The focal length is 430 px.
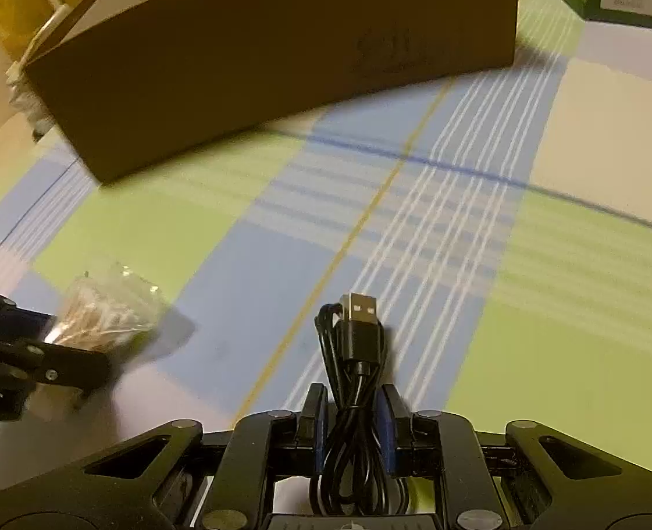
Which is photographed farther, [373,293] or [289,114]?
[289,114]

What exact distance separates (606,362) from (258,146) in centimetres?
24.1

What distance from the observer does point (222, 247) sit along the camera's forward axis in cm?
23.5

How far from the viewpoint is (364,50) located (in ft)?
0.868

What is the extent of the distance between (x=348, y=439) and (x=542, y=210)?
0.158 metres

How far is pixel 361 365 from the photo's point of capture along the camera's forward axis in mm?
137

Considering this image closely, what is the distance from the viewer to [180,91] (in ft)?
0.854

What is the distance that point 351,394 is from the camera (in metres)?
0.131

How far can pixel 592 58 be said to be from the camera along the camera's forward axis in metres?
0.283

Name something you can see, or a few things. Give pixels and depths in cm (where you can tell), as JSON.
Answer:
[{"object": "box", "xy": [266, 57], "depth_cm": 25.6}, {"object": "coiled black USB cable", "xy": [352, 353]}]

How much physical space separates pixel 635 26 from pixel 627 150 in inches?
9.33

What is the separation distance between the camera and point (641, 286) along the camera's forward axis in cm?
16.7

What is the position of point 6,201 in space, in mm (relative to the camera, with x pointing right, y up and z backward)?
(-315, 68, -340)

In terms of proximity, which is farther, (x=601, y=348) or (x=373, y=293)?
(x=373, y=293)

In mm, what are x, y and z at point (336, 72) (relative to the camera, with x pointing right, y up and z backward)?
(6, 130, -274)

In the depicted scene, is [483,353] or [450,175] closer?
[483,353]

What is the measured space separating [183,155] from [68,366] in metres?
0.183

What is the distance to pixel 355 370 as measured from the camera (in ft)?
0.446
